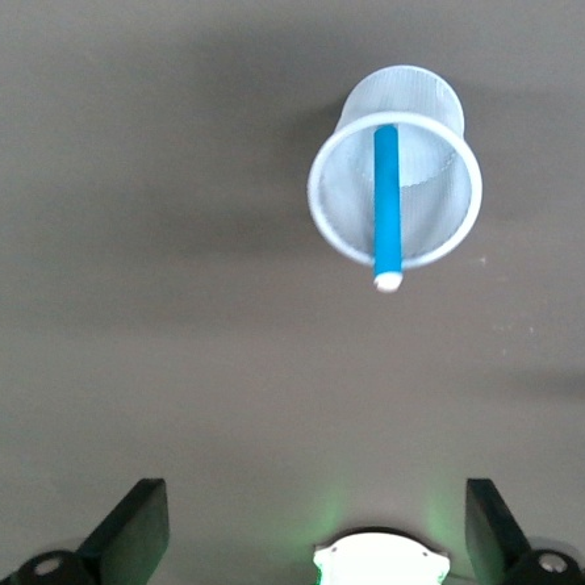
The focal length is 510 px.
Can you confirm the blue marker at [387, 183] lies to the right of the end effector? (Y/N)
Y
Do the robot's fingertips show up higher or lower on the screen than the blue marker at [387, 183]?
lower
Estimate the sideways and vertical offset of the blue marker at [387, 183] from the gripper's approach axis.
right by 3.9 cm, up by 12.0 cm
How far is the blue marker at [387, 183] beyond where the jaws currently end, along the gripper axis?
13.8 cm
